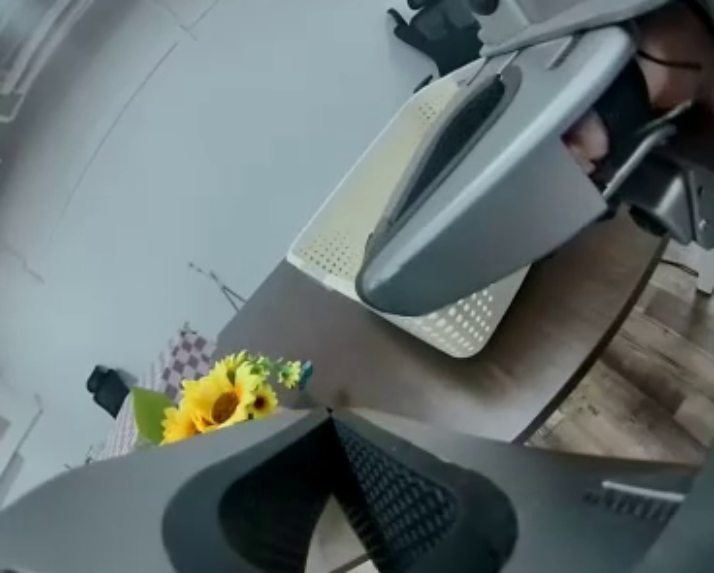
When pixel column 97, row 441 and pixel column 206, row 26 are compared by distance to the camera, the closer is pixel column 206, row 26.
Measured from the camera, pixel column 363, row 136 is 7ft away.
The estimated distance from pixel column 206, row 26 to pixel column 97, row 441 is 15ft.
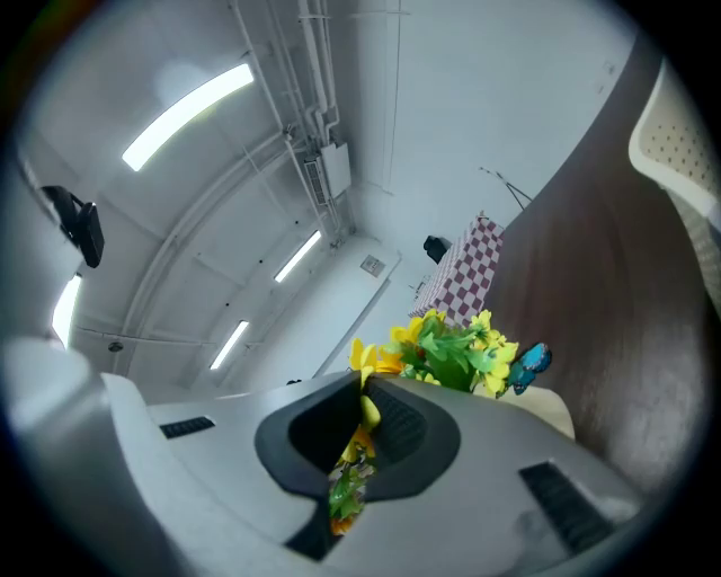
When pixel column 478, row 183 and pixel column 279, row 241 are compared by distance to the camera, the closer is pixel column 478, row 183.
Measured from the camera, pixel column 417, row 269 is 14ft away.
The estimated distance from pixel column 321, row 277 to pixel column 478, row 183 is 12ft.
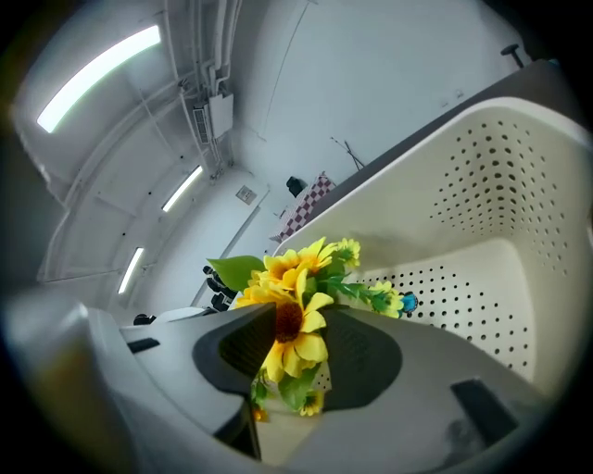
When pixel column 309, row 140 and pixel column 264, row 156 are compared by distance to the camera, the closer is pixel column 309, row 140.
Measured from the camera, pixel column 357, row 116 is 5ft away.
The estimated distance from pixel column 213, row 168 to pixel column 313, row 116 is 10ft.
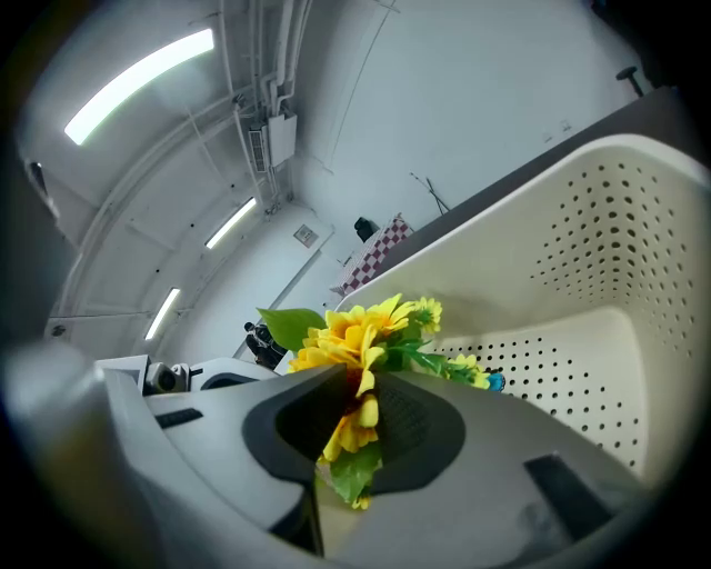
When pixel column 313, row 165 and pixel column 217, row 315 are compared by distance to the camera, the closer is pixel column 313, row 165.
Measured from the camera, pixel column 372, row 246 is 5ft away.
The estimated distance from pixel column 250, row 272 to pixel column 254, row 261 is 1ft.
